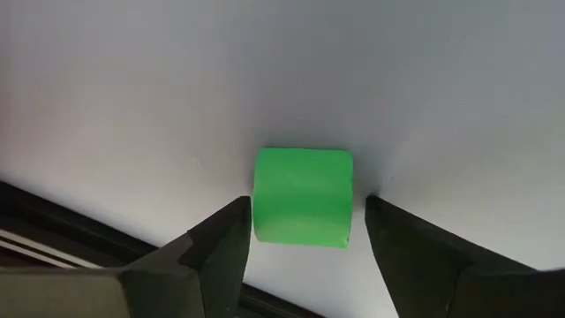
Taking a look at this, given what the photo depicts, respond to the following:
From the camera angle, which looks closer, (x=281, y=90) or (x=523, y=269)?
(x=523, y=269)

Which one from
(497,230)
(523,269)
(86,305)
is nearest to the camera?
(86,305)

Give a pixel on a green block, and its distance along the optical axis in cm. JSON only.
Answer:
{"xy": [303, 196], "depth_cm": 8.9}

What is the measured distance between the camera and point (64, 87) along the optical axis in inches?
3.45

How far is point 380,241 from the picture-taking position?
93 mm

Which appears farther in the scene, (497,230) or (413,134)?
(497,230)

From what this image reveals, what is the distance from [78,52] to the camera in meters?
0.08

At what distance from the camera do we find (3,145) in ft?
0.36

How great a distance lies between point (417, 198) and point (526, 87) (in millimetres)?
45

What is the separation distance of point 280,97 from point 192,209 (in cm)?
6.8

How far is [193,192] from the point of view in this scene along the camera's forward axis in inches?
4.47

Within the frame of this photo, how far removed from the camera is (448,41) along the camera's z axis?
0.213 feet

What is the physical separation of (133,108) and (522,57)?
0.11m

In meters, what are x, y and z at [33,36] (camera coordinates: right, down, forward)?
(-0.069, -0.034, 0.078)

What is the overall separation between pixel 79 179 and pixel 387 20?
127 millimetres

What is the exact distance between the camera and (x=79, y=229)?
13.4 cm

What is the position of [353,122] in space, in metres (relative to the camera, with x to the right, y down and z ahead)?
(0.020, -0.011, 0.083)

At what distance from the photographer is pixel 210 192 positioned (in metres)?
0.11
